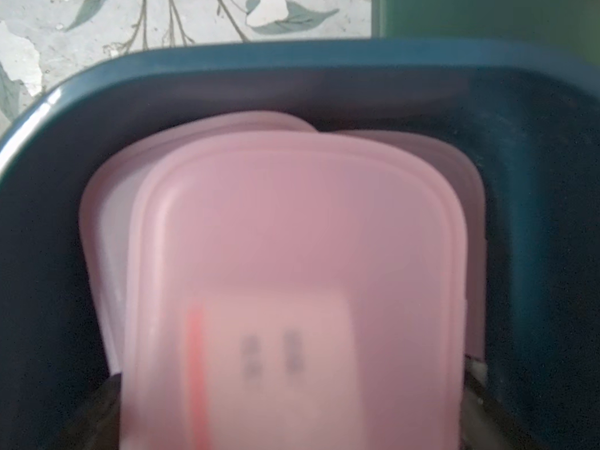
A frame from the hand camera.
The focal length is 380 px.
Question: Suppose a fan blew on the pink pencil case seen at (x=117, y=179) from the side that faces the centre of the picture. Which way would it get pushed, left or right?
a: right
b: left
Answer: b

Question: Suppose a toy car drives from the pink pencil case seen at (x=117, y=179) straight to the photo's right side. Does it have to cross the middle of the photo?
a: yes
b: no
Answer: a

